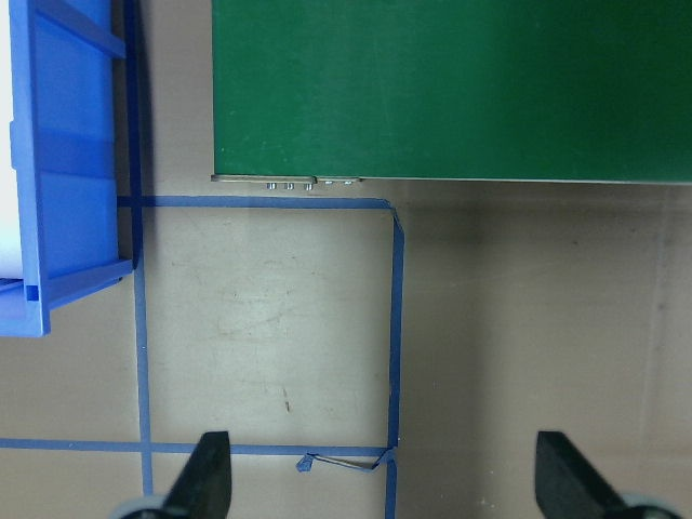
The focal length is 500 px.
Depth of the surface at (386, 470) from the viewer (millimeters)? ~486 millimeters
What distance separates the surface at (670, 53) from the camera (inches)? ~14.5 inches
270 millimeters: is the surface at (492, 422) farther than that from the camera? yes
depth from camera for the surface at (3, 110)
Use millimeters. ~418 millimeters
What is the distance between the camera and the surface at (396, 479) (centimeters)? ~48.8 centimeters
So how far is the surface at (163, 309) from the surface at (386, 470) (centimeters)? ~26.3 centimeters
